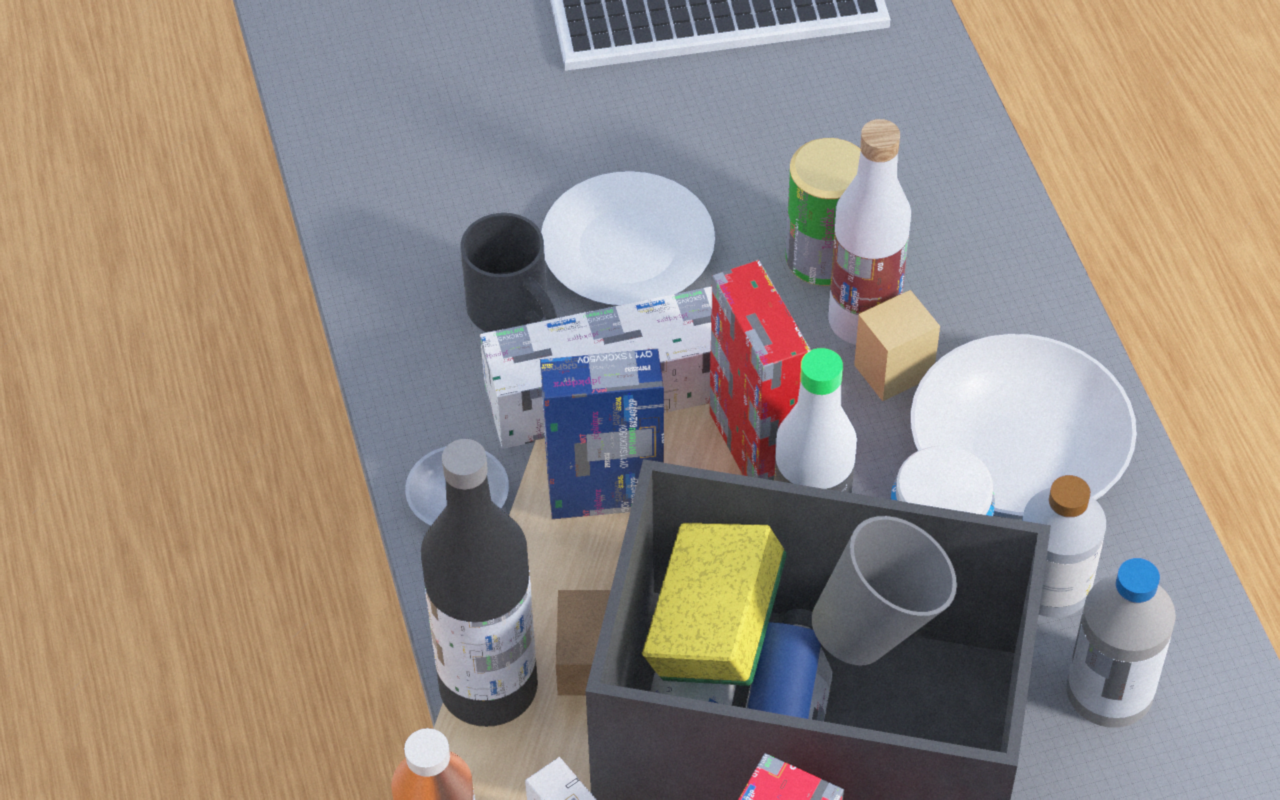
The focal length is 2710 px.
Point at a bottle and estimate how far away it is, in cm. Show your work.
Position in the image: (869, 233)
Edge pixels: (835, 229), (908, 235)
Apparent size = √((908 - 835)² + (235 - 229)²) = 73 px
Physical size ≈ 5.8 cm
Depth = focal length · physical size / apparent size = 2710 · 5.8 / 73 = 215.3 cm
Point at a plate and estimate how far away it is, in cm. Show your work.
Position in the image: (627, 237)
Edge pixels: (545, 253), (710, 220)
Apparent size = √((710 - 545)² + (253 - 220)²) = 168 px
Physical size ≈ 14.6 cm
Depth = focal length · physical size / apparent size = 2710 · 14.6 / 168 = 235.5 cm
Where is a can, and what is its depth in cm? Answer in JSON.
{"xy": [816, 205], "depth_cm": 222.6}
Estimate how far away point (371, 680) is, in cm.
287.9
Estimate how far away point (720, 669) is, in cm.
192.8
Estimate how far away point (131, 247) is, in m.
3.237
